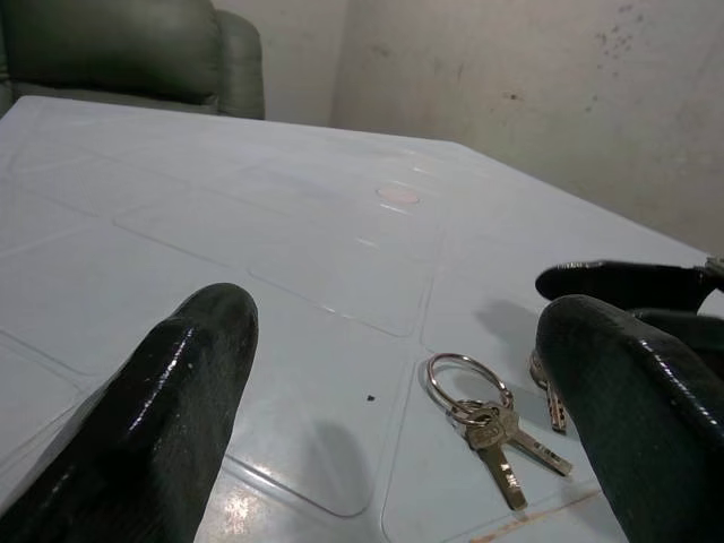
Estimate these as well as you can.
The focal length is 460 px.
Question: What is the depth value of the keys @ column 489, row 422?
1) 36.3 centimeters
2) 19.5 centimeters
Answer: 2

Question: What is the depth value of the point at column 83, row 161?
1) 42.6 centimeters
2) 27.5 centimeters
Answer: 1

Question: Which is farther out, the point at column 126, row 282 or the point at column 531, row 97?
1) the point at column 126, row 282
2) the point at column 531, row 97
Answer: 2

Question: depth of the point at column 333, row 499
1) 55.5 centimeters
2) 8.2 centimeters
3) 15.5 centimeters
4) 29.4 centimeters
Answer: 3

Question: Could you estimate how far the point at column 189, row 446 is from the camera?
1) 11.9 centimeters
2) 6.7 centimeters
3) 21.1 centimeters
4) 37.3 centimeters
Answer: 2

